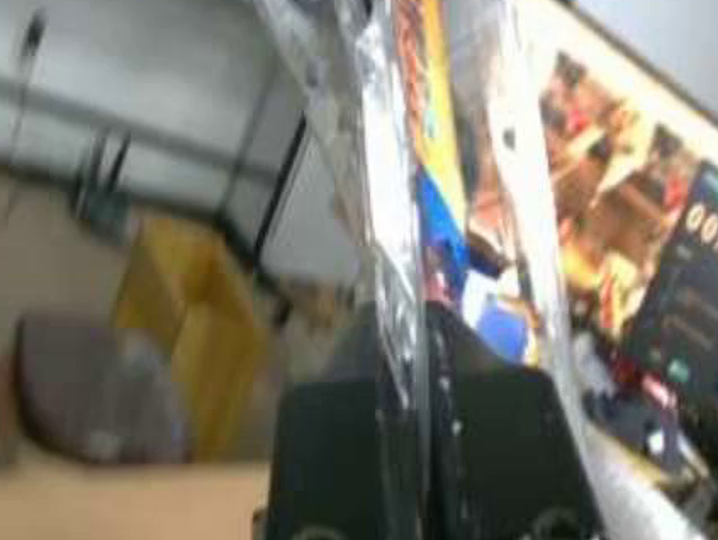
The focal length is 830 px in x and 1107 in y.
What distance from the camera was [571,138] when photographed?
137.9 centimetres

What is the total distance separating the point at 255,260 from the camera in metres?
2.82

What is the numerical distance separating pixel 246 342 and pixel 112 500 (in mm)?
1225

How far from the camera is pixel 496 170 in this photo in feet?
0.52

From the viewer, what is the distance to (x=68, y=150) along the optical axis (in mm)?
2522

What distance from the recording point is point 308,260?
2917 millimetres

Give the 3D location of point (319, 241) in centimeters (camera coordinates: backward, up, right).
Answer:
(-291.0, 7.5, -14.2)

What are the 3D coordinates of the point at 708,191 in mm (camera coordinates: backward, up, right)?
(-1421, 101, 591)

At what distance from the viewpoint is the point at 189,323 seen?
1.81m

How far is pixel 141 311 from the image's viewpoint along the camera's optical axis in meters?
1.94

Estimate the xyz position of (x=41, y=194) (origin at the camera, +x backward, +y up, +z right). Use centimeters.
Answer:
(-249.6, 17.5, -97.4)

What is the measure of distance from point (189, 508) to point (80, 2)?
6.341 ft

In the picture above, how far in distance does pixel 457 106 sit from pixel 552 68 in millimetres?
1248

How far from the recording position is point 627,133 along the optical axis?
1.39m

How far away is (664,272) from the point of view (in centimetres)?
142.4

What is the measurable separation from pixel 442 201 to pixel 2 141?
250.5cm

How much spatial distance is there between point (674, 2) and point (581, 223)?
8.136 feet
